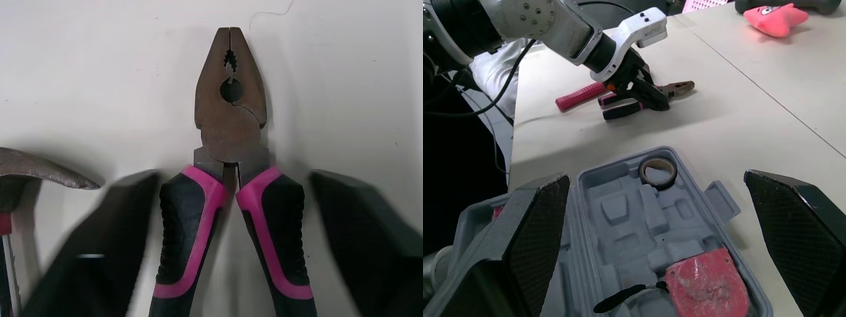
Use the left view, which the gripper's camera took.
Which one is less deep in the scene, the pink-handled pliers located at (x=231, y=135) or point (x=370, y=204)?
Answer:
Point (x=370, y=204)
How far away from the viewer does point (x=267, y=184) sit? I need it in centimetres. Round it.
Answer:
Roughly 9 cm
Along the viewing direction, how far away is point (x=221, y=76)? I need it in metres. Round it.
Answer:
Roughly 0.10 m
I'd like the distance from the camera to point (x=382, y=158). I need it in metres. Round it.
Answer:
Roughly 0.10 m
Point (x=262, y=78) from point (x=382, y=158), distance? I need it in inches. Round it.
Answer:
Roughly 2 in
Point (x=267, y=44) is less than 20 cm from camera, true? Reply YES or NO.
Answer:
YES
